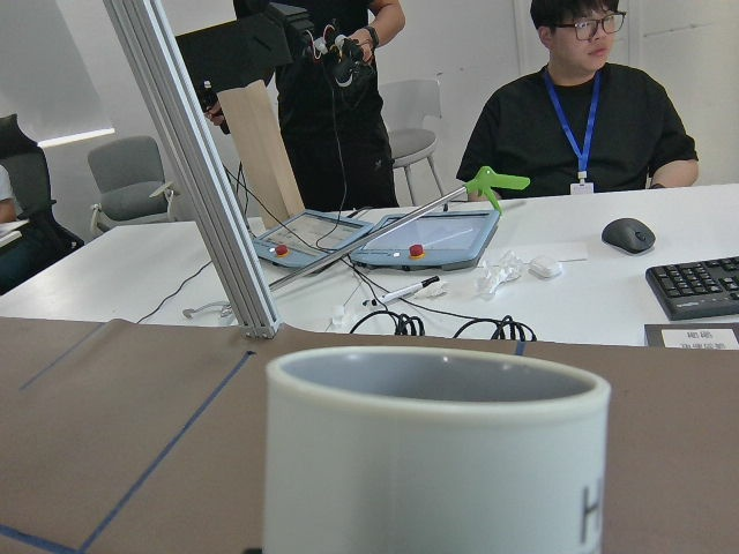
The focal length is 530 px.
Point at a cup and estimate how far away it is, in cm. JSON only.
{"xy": [407, 450], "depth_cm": 10.6}
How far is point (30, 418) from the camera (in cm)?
81.6
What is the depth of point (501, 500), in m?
0.106
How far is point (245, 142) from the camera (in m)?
1.439
